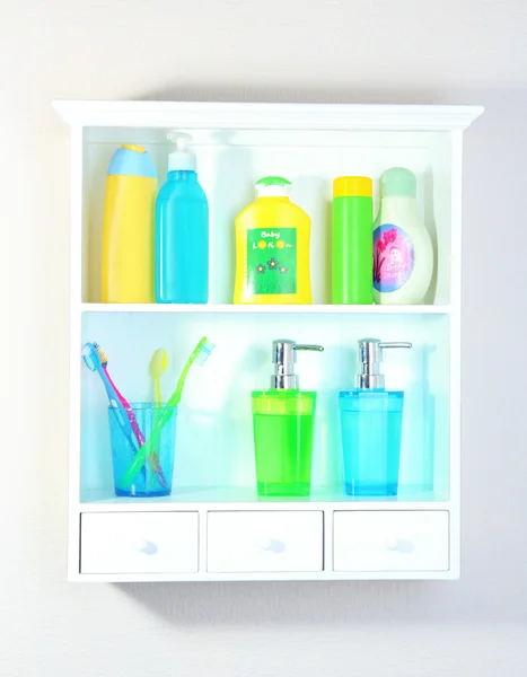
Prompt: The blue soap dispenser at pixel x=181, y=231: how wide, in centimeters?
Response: Around 5.7 cm across.

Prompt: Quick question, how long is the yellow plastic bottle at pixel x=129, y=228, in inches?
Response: 6.8 in, roughly.

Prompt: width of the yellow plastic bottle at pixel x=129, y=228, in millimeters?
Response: Around 56 mm, I'd say.

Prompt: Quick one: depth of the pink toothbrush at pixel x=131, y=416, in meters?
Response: The depth is 1.666 m.

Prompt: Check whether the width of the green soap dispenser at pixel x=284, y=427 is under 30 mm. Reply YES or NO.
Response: NO

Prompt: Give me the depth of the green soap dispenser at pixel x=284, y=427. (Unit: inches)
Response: 65.5 in, roughly.

